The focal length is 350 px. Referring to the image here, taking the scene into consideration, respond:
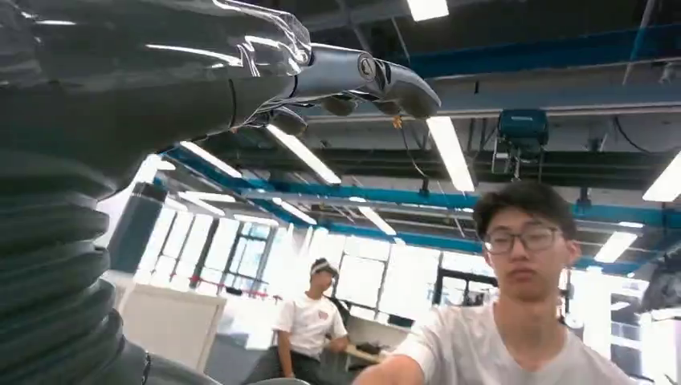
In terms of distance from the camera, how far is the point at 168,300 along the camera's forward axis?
599mm

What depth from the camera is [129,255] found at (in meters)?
0.701

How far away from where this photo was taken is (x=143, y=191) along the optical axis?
2.389 ft

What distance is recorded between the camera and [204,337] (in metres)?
0.669

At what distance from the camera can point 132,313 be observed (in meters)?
0.549

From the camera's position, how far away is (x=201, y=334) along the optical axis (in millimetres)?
664

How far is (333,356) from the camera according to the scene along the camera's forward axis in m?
2.461

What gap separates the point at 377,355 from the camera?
96.53 inches
